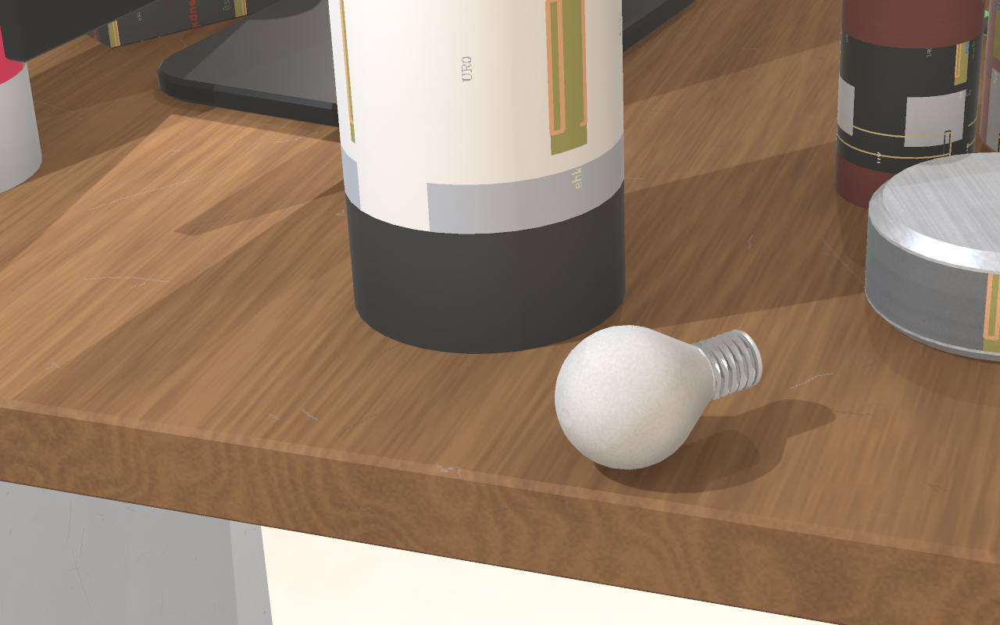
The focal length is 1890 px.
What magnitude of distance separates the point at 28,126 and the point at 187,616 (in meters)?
0.767

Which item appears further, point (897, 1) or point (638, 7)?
point (638, 7)

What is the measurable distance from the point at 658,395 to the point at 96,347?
19.4 cm

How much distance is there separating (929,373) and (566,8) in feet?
0.490

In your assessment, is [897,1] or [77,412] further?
[897,1]

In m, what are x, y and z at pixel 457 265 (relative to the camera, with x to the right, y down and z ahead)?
(-0.013, -0.014, 0.560)

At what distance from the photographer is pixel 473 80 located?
0.533 metres

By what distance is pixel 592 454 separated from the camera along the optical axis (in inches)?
19.60

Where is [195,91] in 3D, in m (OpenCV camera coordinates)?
(-0.125, -0.091, 0.774)

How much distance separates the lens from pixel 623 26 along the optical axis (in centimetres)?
81.4

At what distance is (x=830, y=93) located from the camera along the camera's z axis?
0.759m

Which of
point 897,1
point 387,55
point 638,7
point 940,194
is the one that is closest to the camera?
point 387,55

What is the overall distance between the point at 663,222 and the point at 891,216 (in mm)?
107

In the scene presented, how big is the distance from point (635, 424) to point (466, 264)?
0.095 m

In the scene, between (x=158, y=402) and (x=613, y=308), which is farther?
(x=613, y=308)

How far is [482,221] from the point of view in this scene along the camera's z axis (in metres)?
0.553

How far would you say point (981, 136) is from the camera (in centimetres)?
69.2

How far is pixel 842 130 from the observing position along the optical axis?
0.656m

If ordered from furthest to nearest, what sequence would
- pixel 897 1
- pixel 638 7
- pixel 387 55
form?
1. pixel 638 7
2. pixel 897 1
3. pixel 387 55

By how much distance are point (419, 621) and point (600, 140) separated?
1109mm

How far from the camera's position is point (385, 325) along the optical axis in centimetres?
58.4

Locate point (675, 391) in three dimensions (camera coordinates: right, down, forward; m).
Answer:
(0.046, 0.021, 0.491)

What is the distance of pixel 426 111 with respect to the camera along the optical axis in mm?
540
